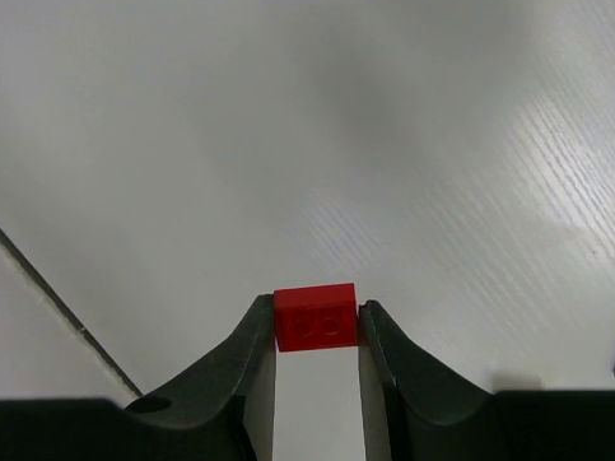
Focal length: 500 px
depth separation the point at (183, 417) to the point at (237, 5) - 0.212 m.
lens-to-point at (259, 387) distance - 0.090 m.
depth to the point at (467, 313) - 0.298 m.
